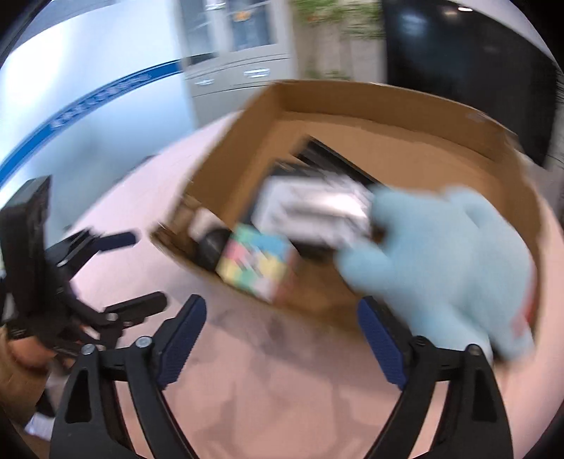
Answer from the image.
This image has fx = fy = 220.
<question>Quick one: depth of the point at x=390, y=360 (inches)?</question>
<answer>Maybe 2.7 inches.</answer>
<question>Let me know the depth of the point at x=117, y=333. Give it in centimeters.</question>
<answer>It's roughly 11.2 centimeters from the lens.</answer>
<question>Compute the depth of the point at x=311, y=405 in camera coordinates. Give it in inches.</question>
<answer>Approximately 5.9 inches.</answer>
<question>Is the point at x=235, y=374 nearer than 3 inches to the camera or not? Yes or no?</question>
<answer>no</answer>
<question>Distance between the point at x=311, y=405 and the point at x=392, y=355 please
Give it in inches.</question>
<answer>Somewhere around 5.3 inches.</answer>
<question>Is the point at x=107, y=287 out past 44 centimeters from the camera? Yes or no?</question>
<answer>no</answer>
